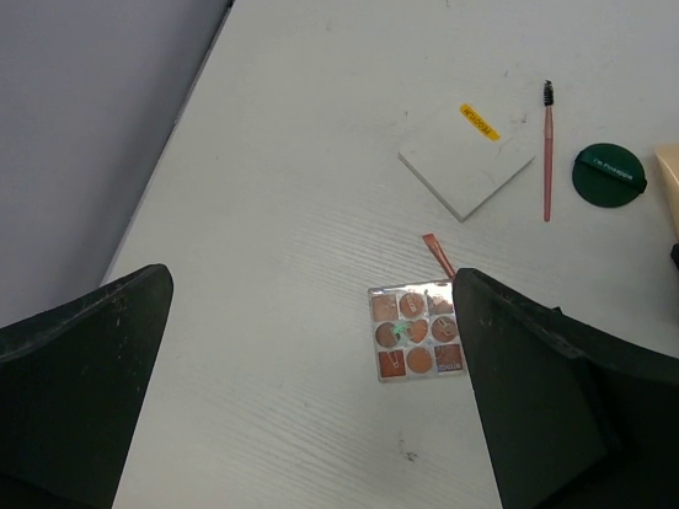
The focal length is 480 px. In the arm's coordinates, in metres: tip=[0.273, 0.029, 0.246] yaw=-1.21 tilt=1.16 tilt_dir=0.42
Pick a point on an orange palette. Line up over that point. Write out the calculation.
Orange palette: pixel (417, 331)
Spot straight below the gripper: (361, 324)
Offset right in the picture ≈ 0.043 m
Offset up in the picture ≈ -0.005 m
Picture right, in the arm's axes = (cos(yaw), sin(yaw)) = (cos(-1.21), sin(-1.21)) = (0.353, -0.936)
Picture up, in the arm's axes = (-sin(yaw), cos(yaw)) = (0.936, 0.353)
Move = offset right × picture right + offset up × picture up = 0.043 × (0.353, -0.936) + (-0.005) × (0.936, 0.353) = (0.010, -0.042) m
New position = tip + move = (0.273, 0.029) + (0.010, -0.042) = (0.283, -0.013) m
Length of the move = √(0.010² + (-0.042)²) = 0.043 m
Lined up before moving (within 0.02 m)? 0.043 ≥ 0.02, so no
